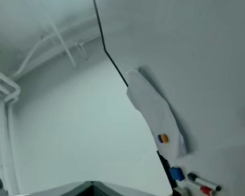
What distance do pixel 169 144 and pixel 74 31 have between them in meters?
2.47

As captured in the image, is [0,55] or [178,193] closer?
[178,193]

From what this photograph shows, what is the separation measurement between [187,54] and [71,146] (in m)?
1.68

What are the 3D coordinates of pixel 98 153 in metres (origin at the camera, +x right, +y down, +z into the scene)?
(-0.292, 0.717, 1.437)

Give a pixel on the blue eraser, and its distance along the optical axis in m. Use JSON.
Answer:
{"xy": [177, 174], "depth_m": 0.315}

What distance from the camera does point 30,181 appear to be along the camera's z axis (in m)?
1.17

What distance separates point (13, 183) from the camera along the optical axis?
0.94 meters

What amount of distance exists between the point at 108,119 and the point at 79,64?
122.5cm

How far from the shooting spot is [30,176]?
3.963 ft

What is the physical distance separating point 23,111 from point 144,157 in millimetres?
2175

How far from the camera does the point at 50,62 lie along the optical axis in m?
2.29

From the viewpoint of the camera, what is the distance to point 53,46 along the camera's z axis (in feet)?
6.66

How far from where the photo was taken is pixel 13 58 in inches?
71.34

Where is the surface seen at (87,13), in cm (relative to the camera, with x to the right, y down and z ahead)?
(-54.8, -157.9, 206.0)

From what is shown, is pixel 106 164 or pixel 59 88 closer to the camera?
pixel 106 164

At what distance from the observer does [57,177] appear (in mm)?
1246

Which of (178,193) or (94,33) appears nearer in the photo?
(178,193)

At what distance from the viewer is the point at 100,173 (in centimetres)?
131.4
